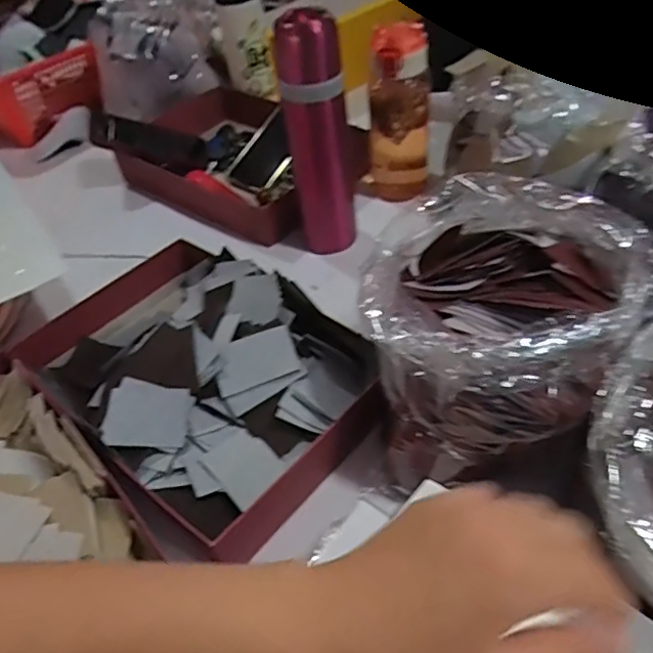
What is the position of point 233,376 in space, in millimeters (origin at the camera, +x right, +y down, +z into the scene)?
(-78, 42, 481)

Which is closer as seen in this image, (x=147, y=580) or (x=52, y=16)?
(x=147, y=580)

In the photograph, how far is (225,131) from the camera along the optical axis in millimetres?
825

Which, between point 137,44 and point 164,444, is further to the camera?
point 137,44

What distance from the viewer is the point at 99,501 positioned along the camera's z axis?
43.0cm

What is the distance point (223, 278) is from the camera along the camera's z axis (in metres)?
0.568

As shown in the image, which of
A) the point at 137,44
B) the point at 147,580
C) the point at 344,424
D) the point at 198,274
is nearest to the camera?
the point at 147,580

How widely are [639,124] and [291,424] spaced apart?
406 mm

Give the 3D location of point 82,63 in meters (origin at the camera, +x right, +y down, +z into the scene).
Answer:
(-0.389, -0.418, 0.916)

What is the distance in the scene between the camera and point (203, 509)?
434 millimetres

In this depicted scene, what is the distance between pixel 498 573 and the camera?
0.200 metres

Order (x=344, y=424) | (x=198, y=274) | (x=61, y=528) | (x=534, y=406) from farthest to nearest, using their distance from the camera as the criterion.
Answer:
(x=198, y=274), (x=344, y=424), (x=61, y=528), (x=534, y=406)

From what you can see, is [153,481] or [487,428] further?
[153,481]

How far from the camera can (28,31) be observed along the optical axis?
39.25 inches

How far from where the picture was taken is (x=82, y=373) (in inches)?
22.60

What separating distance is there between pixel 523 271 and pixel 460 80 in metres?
0.319

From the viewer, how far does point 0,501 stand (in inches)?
15.95

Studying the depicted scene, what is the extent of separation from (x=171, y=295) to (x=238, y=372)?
187mm

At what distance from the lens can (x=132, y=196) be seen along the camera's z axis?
791 millimetres

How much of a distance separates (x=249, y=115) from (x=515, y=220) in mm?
573

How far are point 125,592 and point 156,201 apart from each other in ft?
2.185

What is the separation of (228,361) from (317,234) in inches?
8.93

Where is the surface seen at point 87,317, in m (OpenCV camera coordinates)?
(-0.238, -0.009, 0.573)
